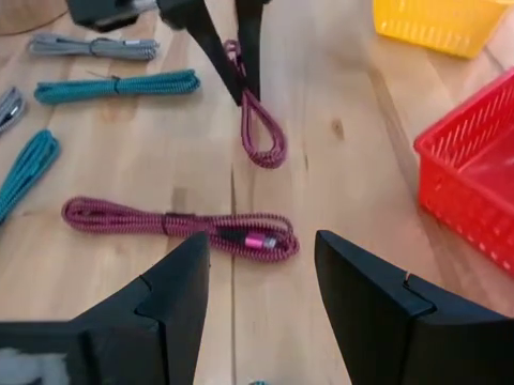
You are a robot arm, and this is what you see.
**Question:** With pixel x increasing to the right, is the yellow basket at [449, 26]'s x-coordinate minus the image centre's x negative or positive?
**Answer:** positive

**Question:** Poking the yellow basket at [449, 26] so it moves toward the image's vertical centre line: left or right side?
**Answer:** right

